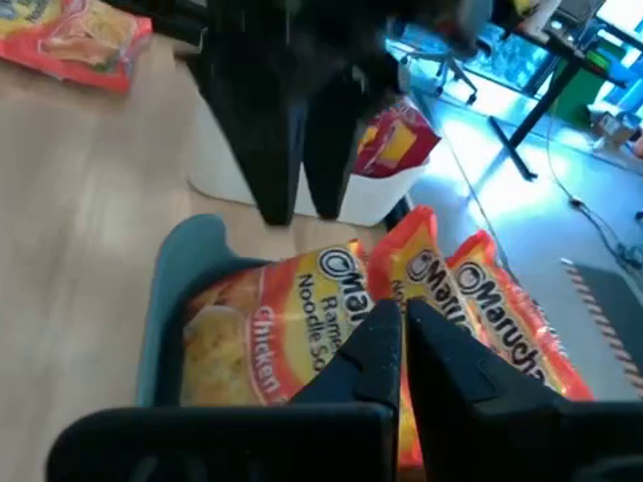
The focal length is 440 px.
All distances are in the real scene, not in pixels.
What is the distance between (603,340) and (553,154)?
6.617 feet

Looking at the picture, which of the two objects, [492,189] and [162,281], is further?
[492,189]

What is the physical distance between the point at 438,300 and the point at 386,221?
0.200 metres

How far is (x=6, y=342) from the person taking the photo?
0.767 ft

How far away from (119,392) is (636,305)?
8.897 feet

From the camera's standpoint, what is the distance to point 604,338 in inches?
74.61

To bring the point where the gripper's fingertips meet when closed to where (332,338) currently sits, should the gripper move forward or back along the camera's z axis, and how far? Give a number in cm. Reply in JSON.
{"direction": "forward", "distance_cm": 10.5}

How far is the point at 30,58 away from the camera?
0.367 metres

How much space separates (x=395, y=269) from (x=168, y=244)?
0.123 metres

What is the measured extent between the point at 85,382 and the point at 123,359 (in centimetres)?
2.1

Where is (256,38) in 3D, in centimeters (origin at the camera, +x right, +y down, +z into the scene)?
(-2.2, -7.1, 15.5)

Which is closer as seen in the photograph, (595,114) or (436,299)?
(436,299)

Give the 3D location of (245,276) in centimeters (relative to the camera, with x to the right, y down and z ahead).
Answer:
(-4.1, 2.0, 24.4)

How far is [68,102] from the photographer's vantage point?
1.225 feet

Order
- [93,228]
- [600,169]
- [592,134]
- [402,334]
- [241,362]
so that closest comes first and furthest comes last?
[402,334] → [241,362] → [93,228] → [600,169] → [592,134]

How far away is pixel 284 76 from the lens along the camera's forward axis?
0.162 meters

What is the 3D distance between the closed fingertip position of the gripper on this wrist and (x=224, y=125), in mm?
122

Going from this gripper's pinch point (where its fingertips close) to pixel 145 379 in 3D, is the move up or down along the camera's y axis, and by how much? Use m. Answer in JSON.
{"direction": "down", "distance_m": 0.032}

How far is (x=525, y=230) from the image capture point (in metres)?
2.325

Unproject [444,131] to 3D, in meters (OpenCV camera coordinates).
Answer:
(0.830, -0.737, 2.860)

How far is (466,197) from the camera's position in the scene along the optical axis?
2.356 m

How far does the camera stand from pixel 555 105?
3.809 metres

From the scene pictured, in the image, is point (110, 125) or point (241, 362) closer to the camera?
point (241, 362)

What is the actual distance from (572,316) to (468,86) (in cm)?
227.8

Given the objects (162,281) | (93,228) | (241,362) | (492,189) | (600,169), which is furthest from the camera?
(600,169)

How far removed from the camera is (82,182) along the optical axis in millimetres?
321

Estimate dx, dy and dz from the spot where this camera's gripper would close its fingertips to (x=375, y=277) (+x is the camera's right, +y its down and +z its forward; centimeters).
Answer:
(1.1, 0.3, 14.7)
